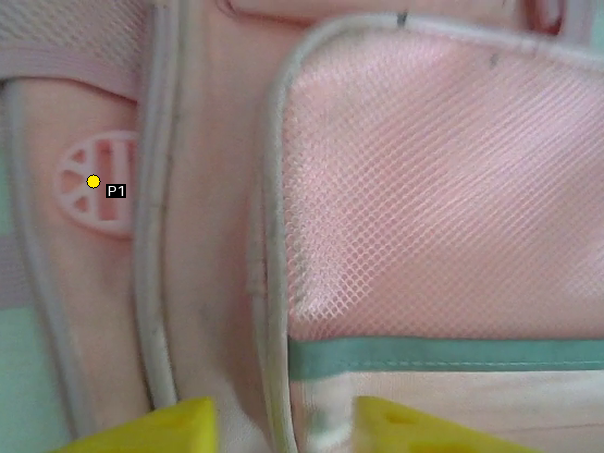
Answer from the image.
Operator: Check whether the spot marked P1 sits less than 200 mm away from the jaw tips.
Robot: yes
